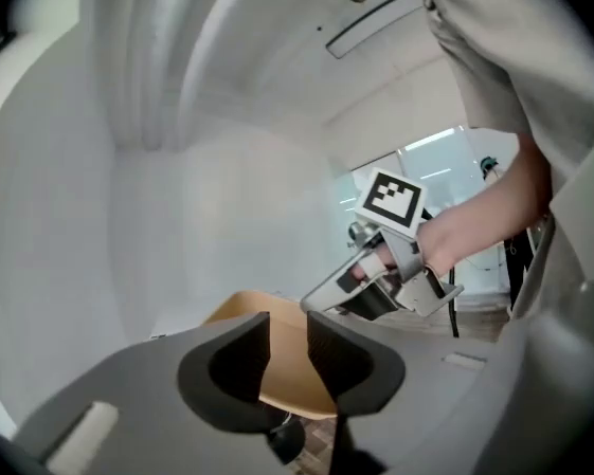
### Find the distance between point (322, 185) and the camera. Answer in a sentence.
The range from the camera to point (322, 185) is 214.7 centimetres.

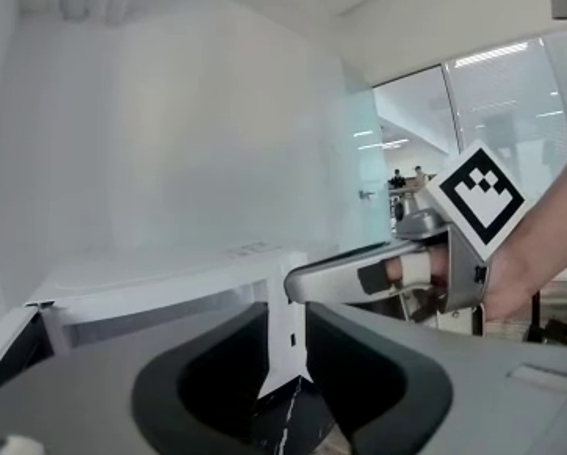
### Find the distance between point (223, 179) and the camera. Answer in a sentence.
The range from the camera to point (223, 179) is 128.1 centimetres.

